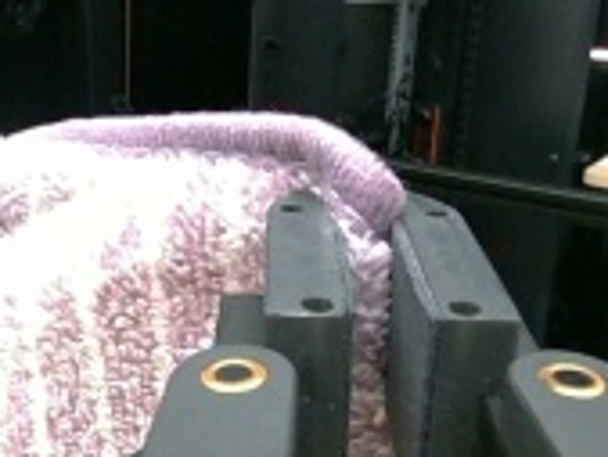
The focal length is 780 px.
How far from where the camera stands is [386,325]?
101mm

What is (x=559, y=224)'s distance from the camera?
1.504 metres

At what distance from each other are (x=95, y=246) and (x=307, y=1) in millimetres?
1459

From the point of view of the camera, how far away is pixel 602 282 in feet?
6.384

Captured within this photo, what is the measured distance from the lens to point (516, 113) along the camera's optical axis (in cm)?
169.0

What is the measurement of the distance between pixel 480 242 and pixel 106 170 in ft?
5.922

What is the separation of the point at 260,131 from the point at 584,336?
202.6cm

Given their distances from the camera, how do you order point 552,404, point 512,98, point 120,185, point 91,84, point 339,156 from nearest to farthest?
point 552,404 → point 339,156 → point 120,185 → point 91,84 → point 512,98

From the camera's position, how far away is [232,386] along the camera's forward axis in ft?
0.227

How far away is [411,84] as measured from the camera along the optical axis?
6.640 feet

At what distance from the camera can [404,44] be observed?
198.2 cm

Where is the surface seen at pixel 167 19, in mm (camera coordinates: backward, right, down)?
(-1429, -250, -382)

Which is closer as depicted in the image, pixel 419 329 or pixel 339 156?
pixel 419 329

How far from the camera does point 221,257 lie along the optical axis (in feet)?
0.426

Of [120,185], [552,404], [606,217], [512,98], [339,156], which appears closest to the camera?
[552,404]

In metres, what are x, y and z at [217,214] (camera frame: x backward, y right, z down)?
(-0.129, -0.014, -0.002)

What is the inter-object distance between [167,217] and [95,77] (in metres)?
1.355

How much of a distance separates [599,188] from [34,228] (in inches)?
42.73

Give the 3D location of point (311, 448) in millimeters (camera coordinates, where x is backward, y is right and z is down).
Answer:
(-81, 1, 23)

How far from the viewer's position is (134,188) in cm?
14.4

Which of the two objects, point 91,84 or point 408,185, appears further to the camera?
point 91,84

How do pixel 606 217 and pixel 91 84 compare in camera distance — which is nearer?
pixel 606 217

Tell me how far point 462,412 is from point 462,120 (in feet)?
6.419
